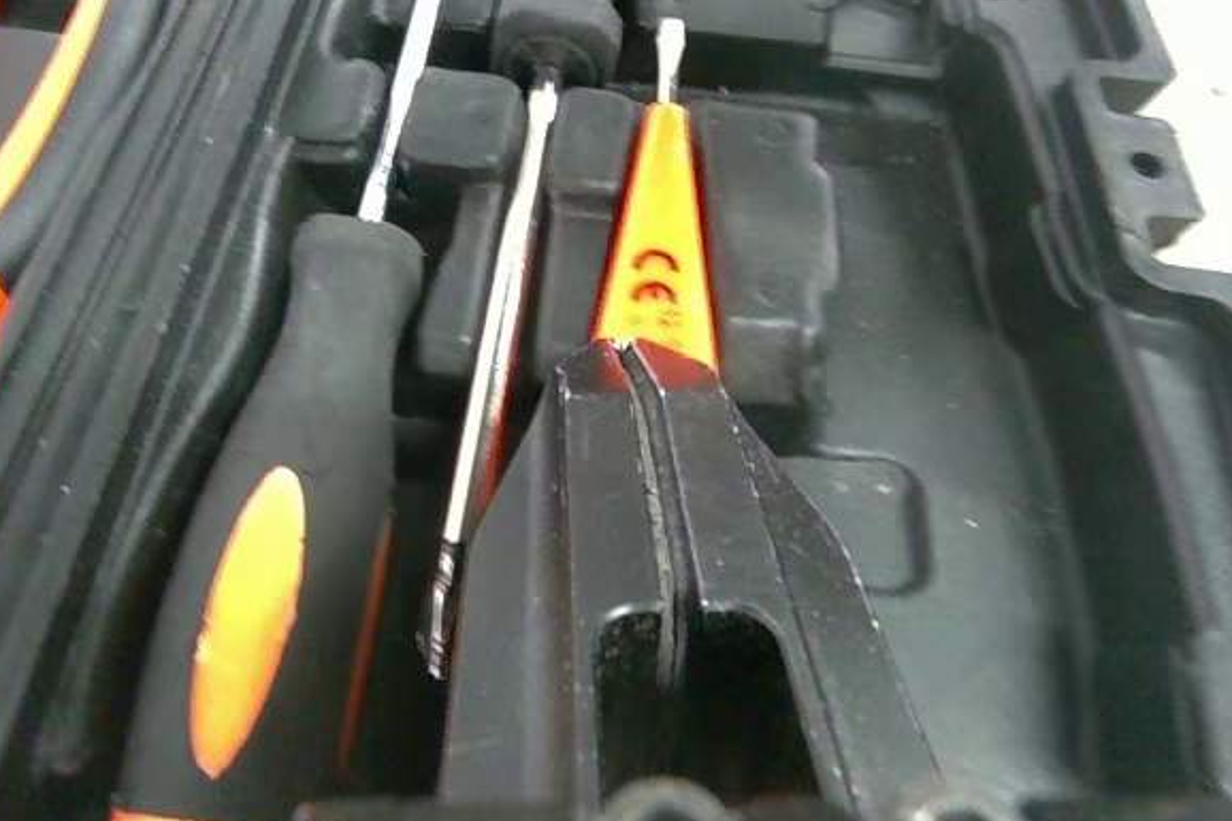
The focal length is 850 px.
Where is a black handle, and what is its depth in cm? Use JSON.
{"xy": [258, 655], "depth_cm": 8.7}
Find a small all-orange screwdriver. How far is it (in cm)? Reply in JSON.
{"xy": [655, 291], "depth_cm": 11.1}
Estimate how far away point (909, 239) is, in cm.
13.9
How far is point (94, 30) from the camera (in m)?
0.129
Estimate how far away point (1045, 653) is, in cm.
10.7
